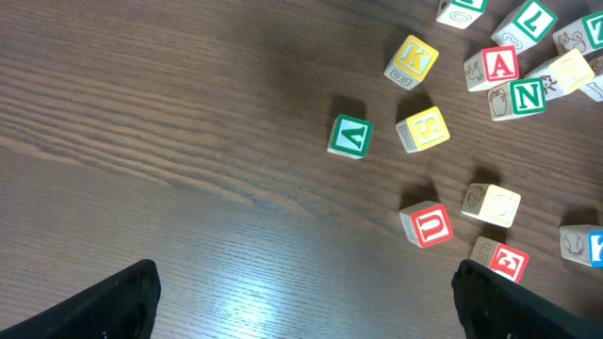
Input: Is the green-edged wooden cube at (352, 130) narrow enough to be grasped by fingers that can open only to 15 mm?
Output: no
Input: Is a finger opening of 60 mm wide enough for the yellow block at (415, 57)?
Output: yes
Input: Direction in the image for moving the yellow block at (415, 57) to the green-edged wooden cube at (352, 130)? Answer up or down.
Output: down
